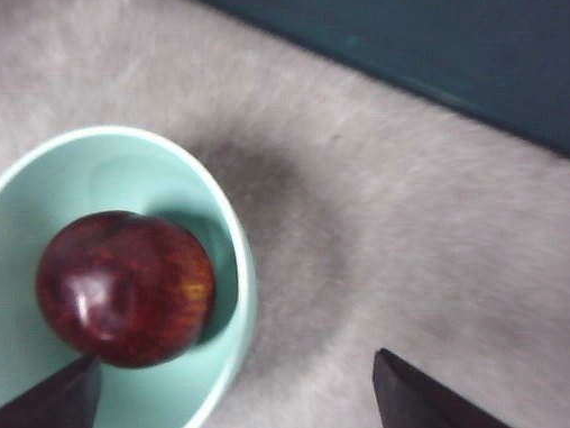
For the dark maroon plum at x=126, y=283 versus the teal bowl at x=93, y=169, closer to the camera is the dark maroon plum.
As the crow flies, the dark maroon plum at x=126, y=283 to the teal bowl at x=93, y=169 is 6 cm.
To grasp the dark maroon plum at x=126, y=283, the gripper must open about 6 cm.
